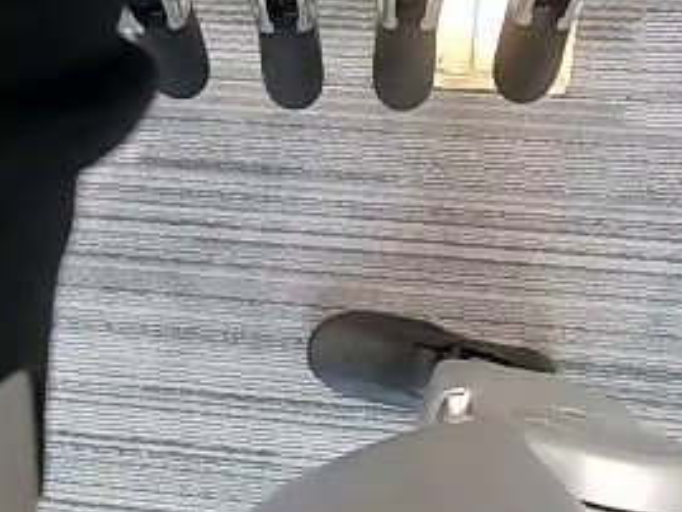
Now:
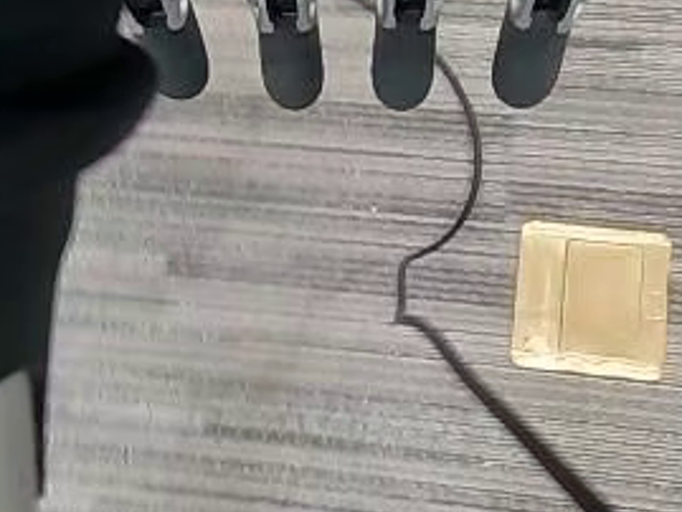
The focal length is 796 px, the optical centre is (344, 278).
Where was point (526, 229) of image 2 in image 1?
out of view
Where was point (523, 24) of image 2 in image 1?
on the gripper
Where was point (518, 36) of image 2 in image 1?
on the gripper
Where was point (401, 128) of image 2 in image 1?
out of view
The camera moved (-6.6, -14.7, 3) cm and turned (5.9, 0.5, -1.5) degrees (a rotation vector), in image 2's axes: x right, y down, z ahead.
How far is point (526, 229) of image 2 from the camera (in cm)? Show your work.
In image 1: out of view, so can't triangulate
Depth by eye ≈ 60.6 cm
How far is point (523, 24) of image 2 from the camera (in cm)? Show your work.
In image 1: it moves with the camera, so can't triangulate
Depth by eye ≈ 15.8 cm
